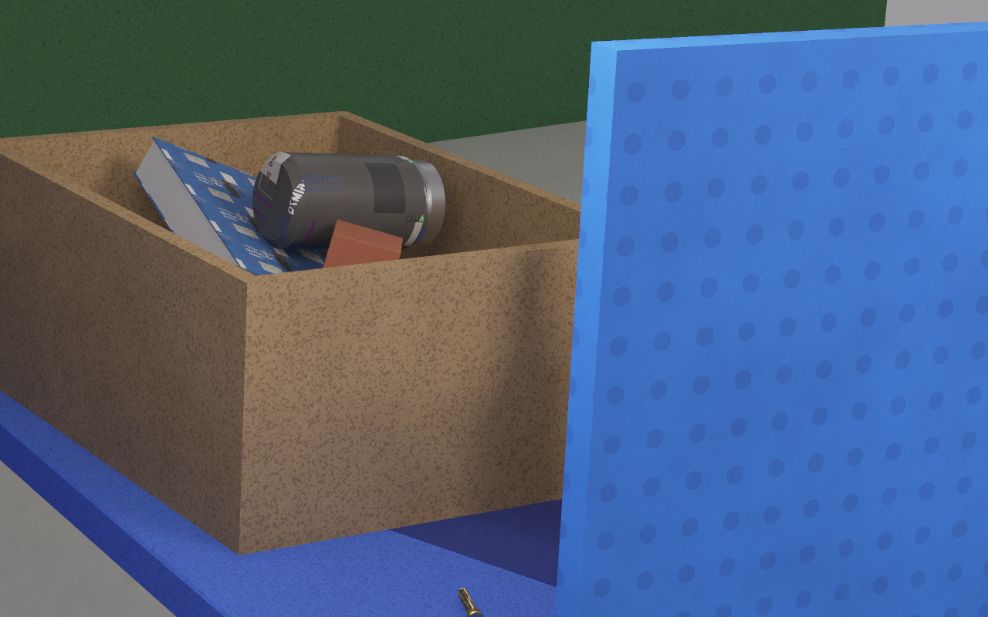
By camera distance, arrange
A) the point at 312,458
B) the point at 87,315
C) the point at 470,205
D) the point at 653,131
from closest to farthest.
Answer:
the point at 653,131, the point at 312,458, the point at 87,315, the point at 470,205

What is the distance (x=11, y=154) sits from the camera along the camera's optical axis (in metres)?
1.906

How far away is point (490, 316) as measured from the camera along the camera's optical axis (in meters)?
1.727

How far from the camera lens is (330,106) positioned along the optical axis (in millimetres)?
6097

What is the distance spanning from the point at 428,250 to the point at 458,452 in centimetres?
29.2

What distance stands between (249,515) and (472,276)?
20.1cm

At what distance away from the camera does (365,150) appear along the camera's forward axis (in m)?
2.060

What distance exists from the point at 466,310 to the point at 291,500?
0.160 metres

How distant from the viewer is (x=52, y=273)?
185.5 cm

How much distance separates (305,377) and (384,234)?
21.0 cm

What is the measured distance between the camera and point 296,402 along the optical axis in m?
1.664

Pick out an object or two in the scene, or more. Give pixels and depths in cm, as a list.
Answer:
- jar (346, 193): 185.8 cm

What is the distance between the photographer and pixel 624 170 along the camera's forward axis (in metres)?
1.165

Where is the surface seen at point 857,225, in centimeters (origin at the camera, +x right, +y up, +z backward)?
(16.1, 3.7, -123.5)

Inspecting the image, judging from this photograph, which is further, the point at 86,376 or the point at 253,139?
the point at 253,139

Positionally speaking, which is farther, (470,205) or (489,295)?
(470,205)

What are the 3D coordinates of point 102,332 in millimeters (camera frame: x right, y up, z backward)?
(-254, -16, -1799)

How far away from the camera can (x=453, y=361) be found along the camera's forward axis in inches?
67.74
